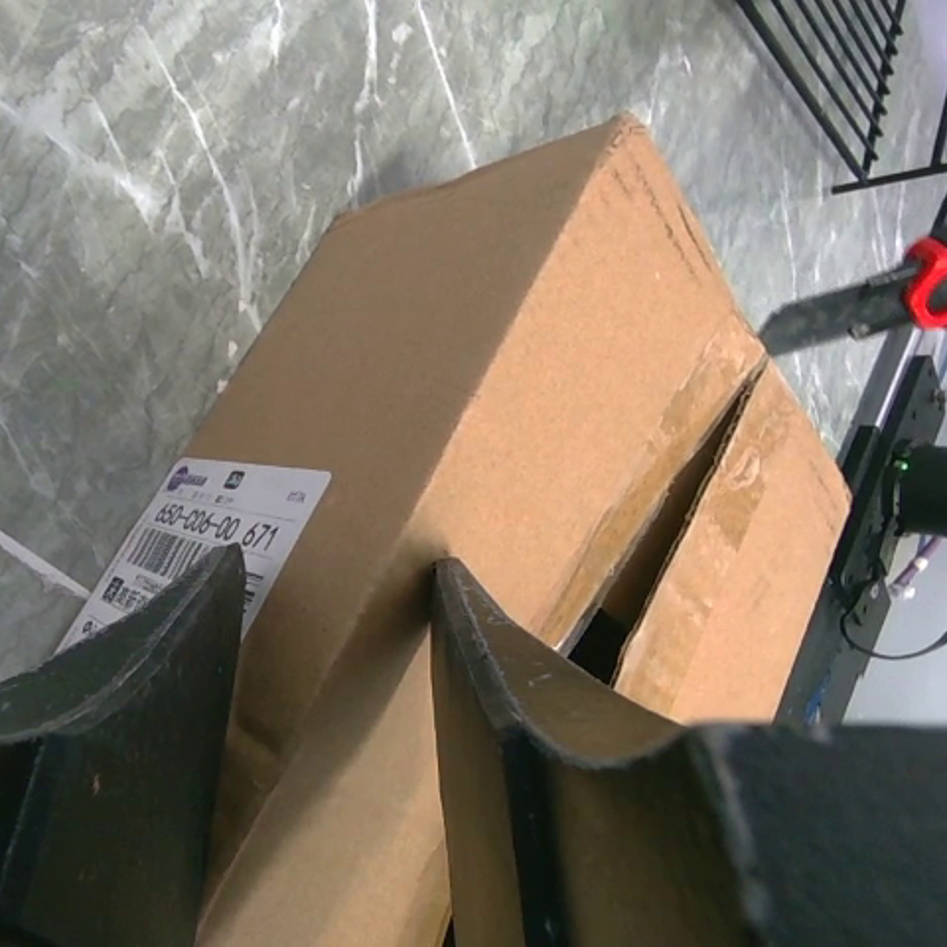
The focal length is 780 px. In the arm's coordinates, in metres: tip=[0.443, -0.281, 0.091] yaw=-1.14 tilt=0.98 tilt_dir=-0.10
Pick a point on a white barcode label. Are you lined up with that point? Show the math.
White barcode label: at (214, 504)
Where the gripper would land, going straight down: (331, 570)
Gap right in the image: about -0.001 m
Gap up in the image: about 0.008 m
Image right, in the arm's axes = (cos(yaw), sin(yaw)) = (cos(-1.14), sin(-1.14)) = (0.418, -0.909)
Image up, in the arm's axes = (-sin(yaw), cos(yaw)) = (0.909, 0.418)
Move = gap right * image right + gap up * image up = -0.001 * (0.418, -0.909) + 0.008 * (0.909, 0.418) = (0.007, 0.004) m
New position = tip + move = (0.443, -0.281) + (0.007, 0.004) = (0.450, -0.277) m
Length of the move = sqrt(0.007^2 + 0.004^2) = 0.008 m
Lined up (within 0.02 m)? 0.008 < 0.02, so yes
